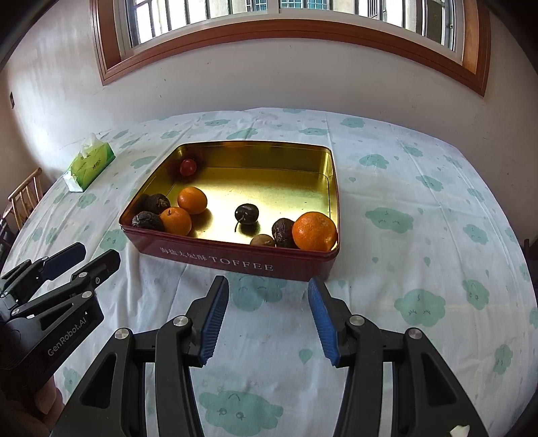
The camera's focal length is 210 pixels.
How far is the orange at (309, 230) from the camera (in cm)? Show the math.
Real size ~ 4.1 cm
Edge pixels: (291, 230), (336, 232)
Size in pixels = sqrt((336 - 291)**2 + (232 - 230)**2) = 45 px
Distance = focal length * real size / size in pixels = 210 * 4.1 / 45 = 19.1 cm
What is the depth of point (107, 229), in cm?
25.4
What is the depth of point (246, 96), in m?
0.58
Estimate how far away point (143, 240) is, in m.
0.20
